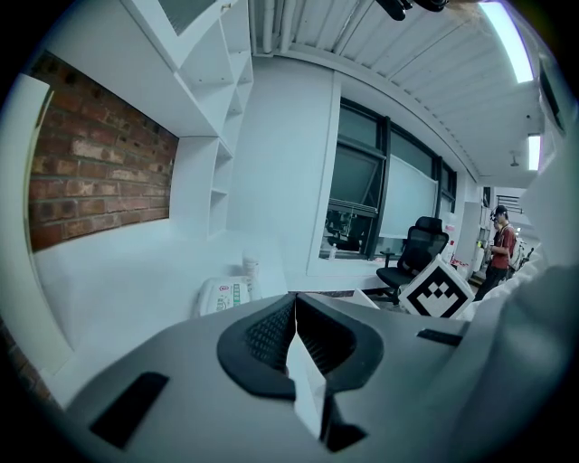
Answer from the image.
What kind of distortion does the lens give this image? Strong fisheye curvature with dark corners
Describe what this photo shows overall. A fisheye view looks past a dark gripper into a bright indoor room with white walls and shelves. There is a section of brick wall on the left, and dark-framed windows and an office chair toward the right. Someone is standing in the background at the far right.
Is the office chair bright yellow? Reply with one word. No
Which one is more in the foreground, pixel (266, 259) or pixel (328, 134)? pixel (266, 259)
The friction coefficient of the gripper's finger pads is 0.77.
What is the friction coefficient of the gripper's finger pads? 0.77
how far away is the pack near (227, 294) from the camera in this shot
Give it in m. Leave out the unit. 0.21
